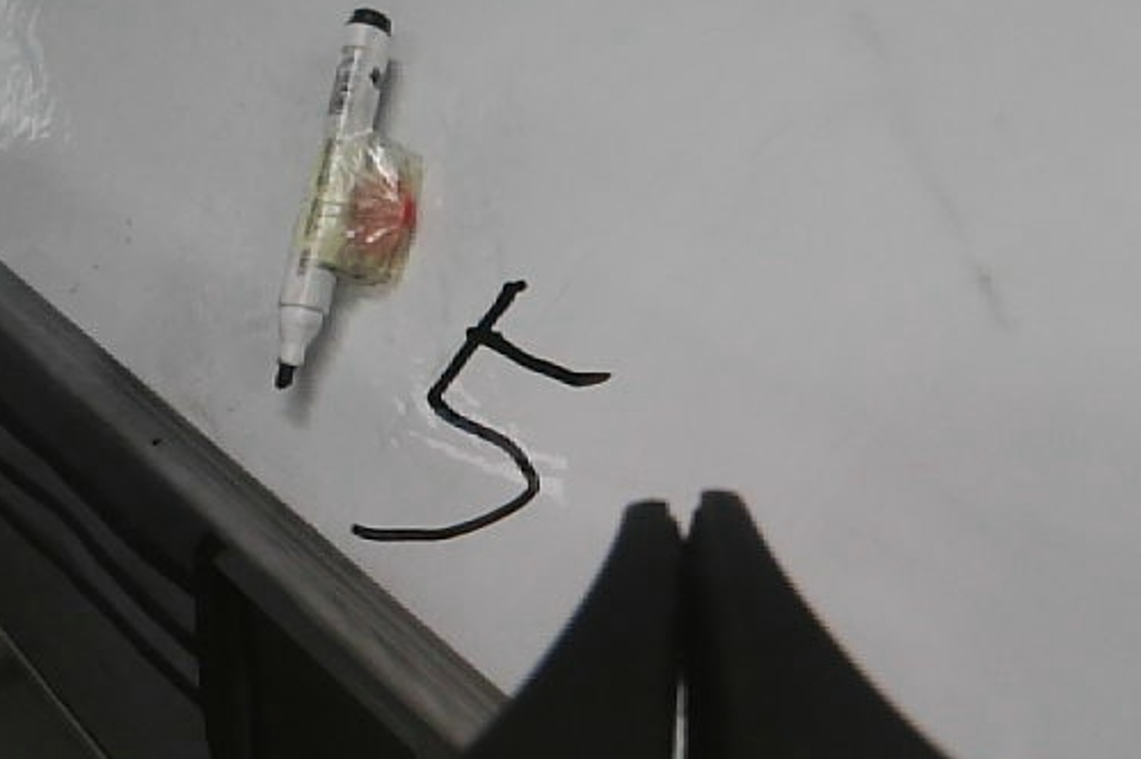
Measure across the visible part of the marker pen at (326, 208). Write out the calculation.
Physical size ~ 12.8 cm
Edge pixels: (284, 386), (373, 10)
Size in pixels = sqrt((373 - 284)**2 + (386 - 10)**2) = 386 px
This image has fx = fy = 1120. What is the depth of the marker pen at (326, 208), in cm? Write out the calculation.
Depth = focal length * physical size / size in pixels = 1120 * 12.8 / 386 = 37.1 cm
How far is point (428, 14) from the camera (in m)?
0.40
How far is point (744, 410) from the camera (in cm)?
30.6
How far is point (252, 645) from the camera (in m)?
0.53
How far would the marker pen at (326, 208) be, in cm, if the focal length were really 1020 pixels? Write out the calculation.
Depth = focal length * physical size / size in pixels = 1020 * 12.8 / 386 = 33.8 cm
